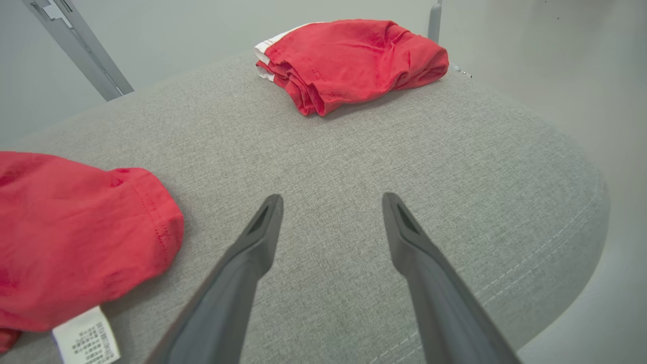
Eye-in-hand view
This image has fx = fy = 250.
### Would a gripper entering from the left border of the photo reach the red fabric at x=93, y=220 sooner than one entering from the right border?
yes

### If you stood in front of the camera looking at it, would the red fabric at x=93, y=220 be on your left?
no

